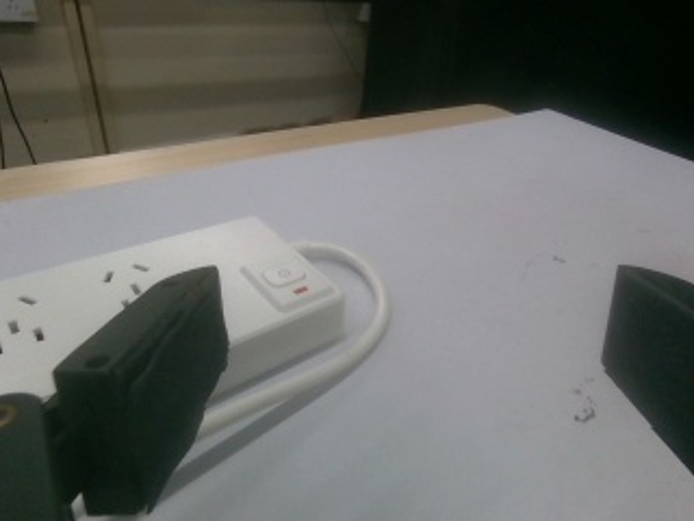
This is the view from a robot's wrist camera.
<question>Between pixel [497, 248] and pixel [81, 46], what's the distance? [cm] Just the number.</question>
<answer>129.1</answer>
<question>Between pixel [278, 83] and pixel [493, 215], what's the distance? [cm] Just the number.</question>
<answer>141.6</answer>
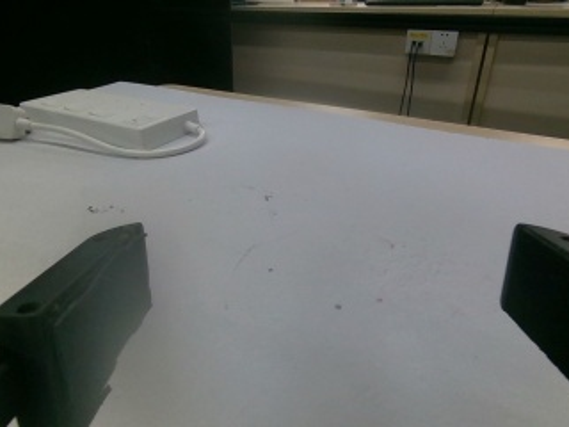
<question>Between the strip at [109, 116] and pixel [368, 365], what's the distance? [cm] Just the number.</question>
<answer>36.7</answer>
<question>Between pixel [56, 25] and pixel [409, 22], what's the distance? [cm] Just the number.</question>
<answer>109.6</answer>
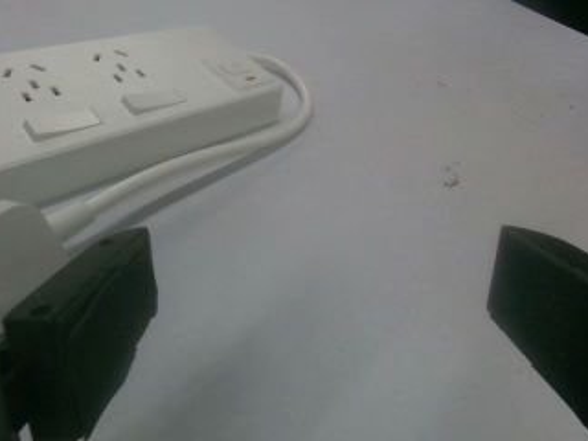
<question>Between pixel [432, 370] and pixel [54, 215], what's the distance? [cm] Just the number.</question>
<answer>15.8</answer>
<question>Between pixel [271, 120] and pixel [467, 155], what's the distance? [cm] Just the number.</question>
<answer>13.6</answer>
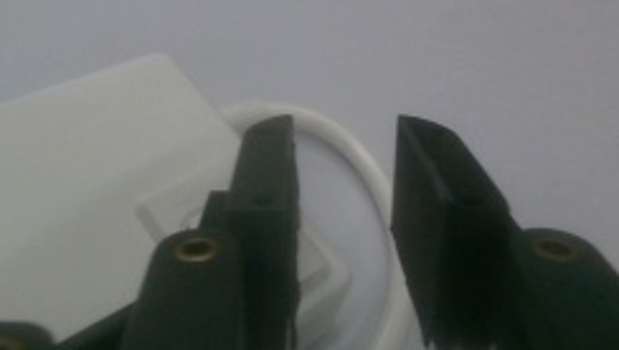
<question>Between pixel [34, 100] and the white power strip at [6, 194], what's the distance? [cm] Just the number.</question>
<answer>2.9</answer>
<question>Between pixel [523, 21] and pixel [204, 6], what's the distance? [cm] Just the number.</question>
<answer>14.4</answer>
